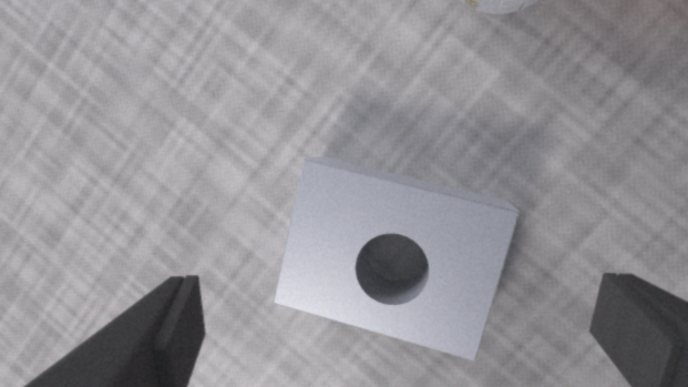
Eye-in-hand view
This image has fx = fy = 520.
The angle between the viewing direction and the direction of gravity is 11 deg.
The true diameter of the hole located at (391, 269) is 23 mm.
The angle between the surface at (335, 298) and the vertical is 90 deg.
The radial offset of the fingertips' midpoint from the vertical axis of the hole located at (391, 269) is 12 mm.
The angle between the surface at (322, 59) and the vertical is 90 deg.
